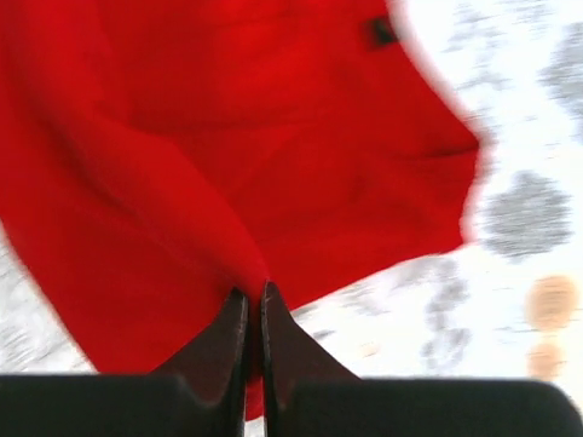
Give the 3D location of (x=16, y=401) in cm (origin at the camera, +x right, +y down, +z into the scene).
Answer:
(-1.9, 1.3, 3.1)

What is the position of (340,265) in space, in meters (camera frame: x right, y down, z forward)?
(0.028, 0.027, 0.273)

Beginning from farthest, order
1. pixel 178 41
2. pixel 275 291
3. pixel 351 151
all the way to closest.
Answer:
pixel 351 151 → pixel 178 41 → pixel 275 291

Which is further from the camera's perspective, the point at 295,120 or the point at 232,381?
the point at 295,120

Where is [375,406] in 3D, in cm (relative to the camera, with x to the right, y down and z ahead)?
(0.6, 1.3, 3.3)

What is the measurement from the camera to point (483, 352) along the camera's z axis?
0.310 m

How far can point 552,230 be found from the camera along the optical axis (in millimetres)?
310

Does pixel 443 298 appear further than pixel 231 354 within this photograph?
Yes

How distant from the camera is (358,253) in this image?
272mm

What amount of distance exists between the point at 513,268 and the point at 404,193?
9.4cm

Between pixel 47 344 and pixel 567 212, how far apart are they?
0.326 meters

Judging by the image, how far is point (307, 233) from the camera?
0.876ft

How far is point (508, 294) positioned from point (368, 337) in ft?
0.312

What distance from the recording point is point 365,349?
29.4 centimetres

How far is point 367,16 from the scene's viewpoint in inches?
10.62

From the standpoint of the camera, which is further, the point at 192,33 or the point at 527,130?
the point at 527,130

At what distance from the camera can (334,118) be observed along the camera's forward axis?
0.271 meters

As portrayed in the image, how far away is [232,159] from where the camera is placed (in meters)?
0.259

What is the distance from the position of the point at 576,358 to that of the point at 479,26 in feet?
0.733

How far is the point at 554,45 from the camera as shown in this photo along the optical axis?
0.974 feet

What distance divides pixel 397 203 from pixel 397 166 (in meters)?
0.022

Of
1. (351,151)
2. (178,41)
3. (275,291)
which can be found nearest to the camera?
(275,291)

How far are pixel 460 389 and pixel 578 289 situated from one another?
33.5cm
